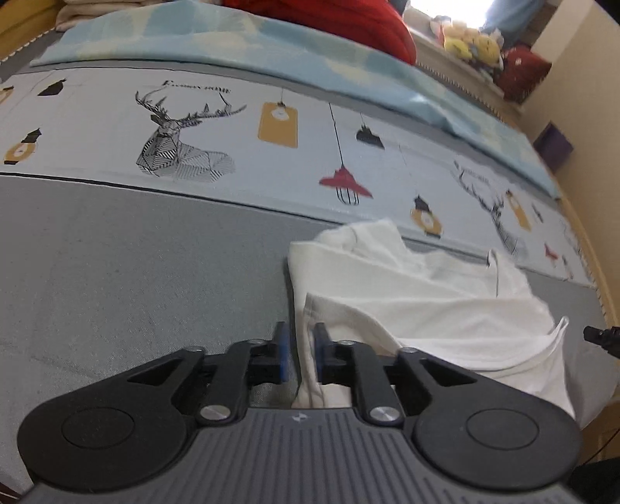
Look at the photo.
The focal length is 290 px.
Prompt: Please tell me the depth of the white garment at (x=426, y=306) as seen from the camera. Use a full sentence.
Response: The white garment at (x=426, y=306) has a depth from the camera of 27.5 cm.

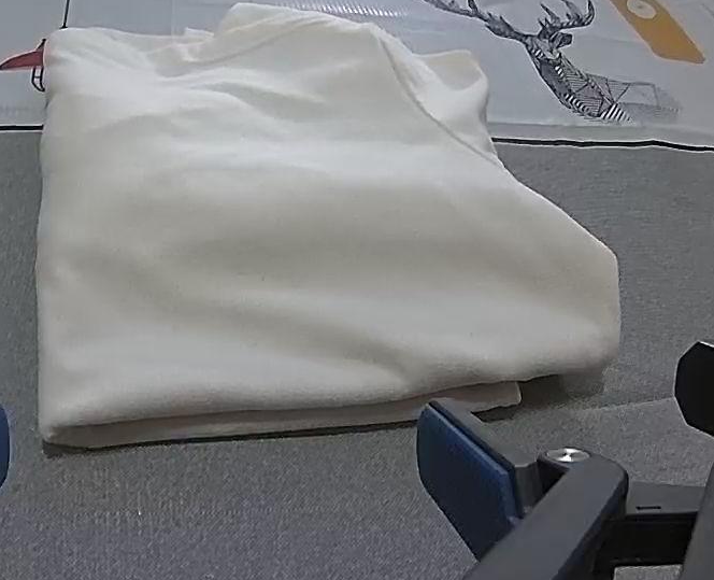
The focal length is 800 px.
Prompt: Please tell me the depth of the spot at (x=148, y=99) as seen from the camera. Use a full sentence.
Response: The spot at (x=148, y=99) has a depth from the camera of 39.0 cm.

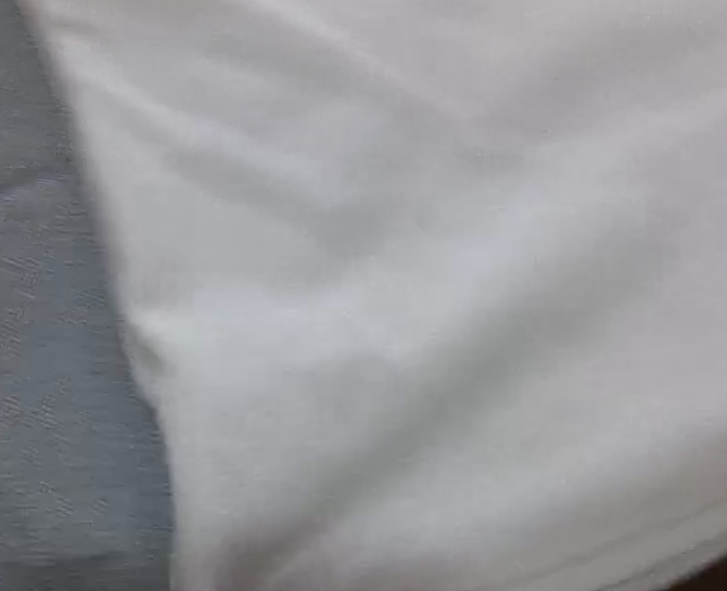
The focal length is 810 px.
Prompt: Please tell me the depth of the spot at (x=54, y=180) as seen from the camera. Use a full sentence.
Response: The spot at (x=54, y=180) has a depth from the camera of 16.6 cm.

